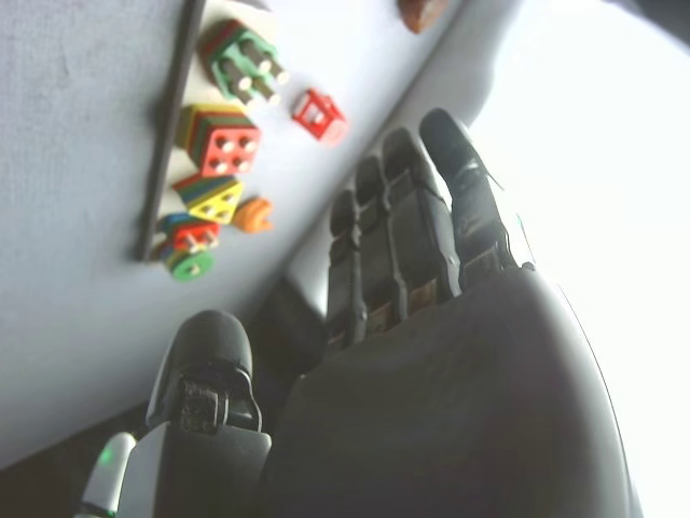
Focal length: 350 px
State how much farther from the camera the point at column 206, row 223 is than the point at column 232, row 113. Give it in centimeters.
8.3 centimetres
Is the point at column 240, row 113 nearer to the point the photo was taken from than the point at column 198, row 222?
yes
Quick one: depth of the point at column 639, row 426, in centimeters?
45.1 centimetres
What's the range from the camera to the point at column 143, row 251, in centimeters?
26.9 centimetres
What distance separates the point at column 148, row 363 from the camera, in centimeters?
48.2 centimetres
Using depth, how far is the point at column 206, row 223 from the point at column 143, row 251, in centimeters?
5.0 centimetres
